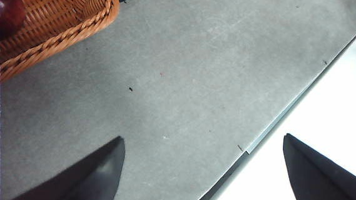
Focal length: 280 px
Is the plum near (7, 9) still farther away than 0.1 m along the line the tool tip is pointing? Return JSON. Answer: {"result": true}
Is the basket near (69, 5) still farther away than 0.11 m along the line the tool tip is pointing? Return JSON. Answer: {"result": true}
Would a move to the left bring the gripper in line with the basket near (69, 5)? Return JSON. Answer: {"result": true}
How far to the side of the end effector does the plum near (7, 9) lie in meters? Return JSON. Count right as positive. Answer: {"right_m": -0.188}
